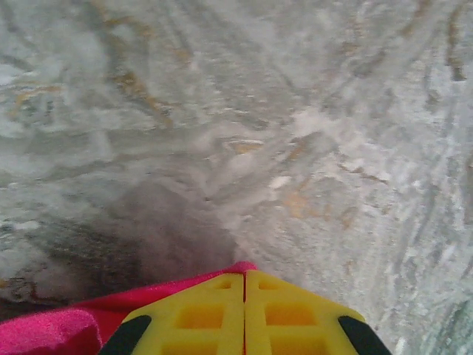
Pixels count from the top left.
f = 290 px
I need to move sideways to line up with the red cloth at 44,329, and the move is 7.4 cm to the left.
Looking through the wrist camera, the vertical separation between the gripper's forward line and the red cloth at 44,329 is 2.5 cm down.
